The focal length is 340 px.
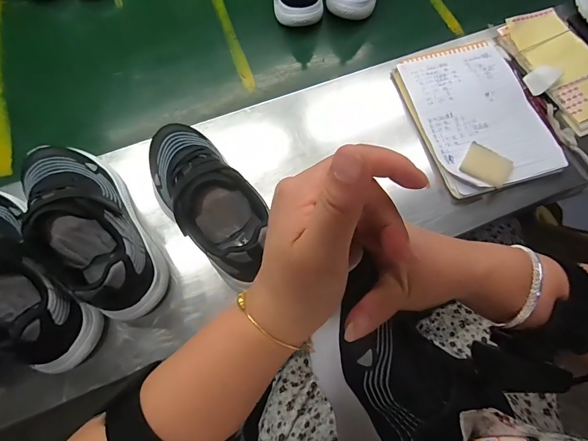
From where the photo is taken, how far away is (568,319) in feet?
0.744

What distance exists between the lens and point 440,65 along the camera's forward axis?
1.489ft

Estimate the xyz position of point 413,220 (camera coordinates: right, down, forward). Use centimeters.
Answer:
(14.2, -0.1, 40.3)

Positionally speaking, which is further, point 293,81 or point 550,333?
point 293,81

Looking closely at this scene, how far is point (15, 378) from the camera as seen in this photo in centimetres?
41.0

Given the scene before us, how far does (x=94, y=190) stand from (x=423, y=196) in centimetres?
36.9

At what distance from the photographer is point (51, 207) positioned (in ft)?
1.028

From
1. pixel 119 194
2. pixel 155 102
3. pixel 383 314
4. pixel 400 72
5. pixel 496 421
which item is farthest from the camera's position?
pixel 155 102

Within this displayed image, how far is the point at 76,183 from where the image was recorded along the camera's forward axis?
1.206 feet

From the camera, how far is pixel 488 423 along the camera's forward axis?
23.3cm

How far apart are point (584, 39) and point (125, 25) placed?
70.4cm

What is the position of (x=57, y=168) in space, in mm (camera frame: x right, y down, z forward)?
(-257, -58, 387)

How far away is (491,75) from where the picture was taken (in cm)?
43.7

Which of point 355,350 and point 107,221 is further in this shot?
point 107,221

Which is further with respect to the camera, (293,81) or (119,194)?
(293,81)

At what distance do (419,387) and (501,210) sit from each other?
0.277 metres

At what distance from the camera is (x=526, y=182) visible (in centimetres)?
40.4

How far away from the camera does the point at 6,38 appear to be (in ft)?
1.817

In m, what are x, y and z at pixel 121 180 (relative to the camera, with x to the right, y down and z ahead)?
(-0.208, -0.050, 0.427)

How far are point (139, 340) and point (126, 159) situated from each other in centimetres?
22.3

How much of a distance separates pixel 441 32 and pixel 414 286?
0.493 meters

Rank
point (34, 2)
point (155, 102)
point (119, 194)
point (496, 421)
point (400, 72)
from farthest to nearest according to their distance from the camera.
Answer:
point (34, 2) → point (155, 102) → point (400, 72) → point (119, 194) → point (496, 421)

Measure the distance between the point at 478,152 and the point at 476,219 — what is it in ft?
0.268
